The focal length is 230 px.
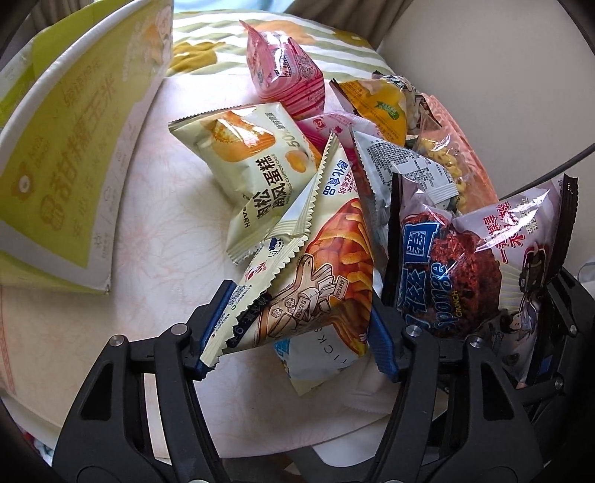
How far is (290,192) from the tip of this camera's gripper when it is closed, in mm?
55

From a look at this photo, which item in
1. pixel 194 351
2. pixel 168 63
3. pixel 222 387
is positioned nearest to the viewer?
pixel 194 351

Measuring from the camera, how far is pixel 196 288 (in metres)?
0.14

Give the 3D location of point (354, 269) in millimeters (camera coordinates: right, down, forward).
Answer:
(21, 15, 82)

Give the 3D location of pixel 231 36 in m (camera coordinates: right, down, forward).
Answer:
(-0.235, -0.686, 0.581)

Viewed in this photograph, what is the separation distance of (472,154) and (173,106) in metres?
0.39

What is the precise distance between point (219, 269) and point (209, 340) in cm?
8.9

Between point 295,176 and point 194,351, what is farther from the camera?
point 295,176

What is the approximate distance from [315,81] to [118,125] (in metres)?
0.17

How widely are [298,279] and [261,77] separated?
17.1cm

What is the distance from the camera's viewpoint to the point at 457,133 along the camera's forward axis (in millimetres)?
269

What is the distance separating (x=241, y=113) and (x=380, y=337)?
6.14 inches

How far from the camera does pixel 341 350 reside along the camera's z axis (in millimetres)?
104

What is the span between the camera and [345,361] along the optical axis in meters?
0.11

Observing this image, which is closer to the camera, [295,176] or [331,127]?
[295,176]

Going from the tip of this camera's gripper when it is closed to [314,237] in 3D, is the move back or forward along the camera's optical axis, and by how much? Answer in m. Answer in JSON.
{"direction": "back", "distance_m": 0.042}

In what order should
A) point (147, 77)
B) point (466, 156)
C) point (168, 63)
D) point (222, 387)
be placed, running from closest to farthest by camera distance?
point (222, 387) → point (147, 77) → point (168, 63) → point (466, 156)

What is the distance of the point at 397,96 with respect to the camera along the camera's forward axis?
18.6 cm

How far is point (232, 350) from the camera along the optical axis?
0.211ft

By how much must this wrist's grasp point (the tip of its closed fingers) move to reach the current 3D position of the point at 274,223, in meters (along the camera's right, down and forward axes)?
(-0.013, -0.037, 0.003)

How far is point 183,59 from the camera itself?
471 mm

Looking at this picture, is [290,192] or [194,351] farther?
[290,192]

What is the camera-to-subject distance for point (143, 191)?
153 mm

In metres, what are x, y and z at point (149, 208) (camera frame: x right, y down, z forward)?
(-0.114, -0.014, 0.150)

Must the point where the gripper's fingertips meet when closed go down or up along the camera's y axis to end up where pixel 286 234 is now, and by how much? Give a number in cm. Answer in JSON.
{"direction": "up", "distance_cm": 3.2}

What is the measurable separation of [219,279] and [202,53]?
70.5 cm

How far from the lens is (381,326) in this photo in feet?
0.25
